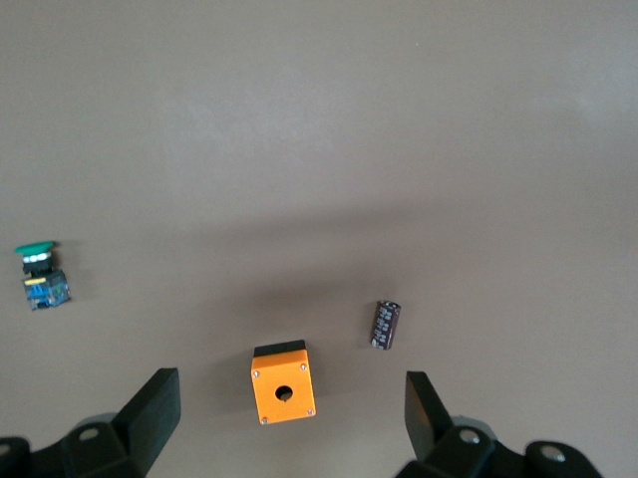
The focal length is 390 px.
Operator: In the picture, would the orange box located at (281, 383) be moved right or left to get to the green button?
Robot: left
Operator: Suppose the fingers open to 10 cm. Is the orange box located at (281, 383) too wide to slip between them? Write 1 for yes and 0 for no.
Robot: 0
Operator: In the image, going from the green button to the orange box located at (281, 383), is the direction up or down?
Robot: down
